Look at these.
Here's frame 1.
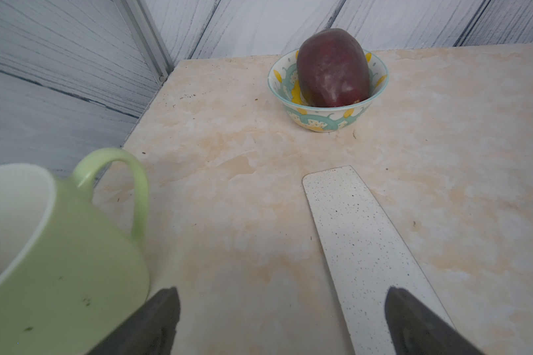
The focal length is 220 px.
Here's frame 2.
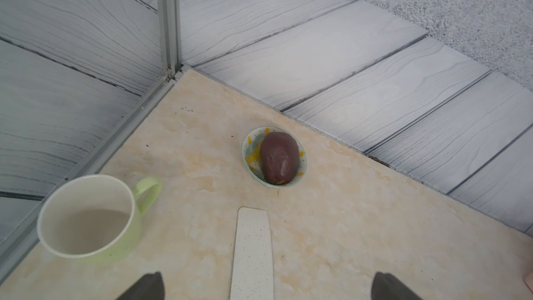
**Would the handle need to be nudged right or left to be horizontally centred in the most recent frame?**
right

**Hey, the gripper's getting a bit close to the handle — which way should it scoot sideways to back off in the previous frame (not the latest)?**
right

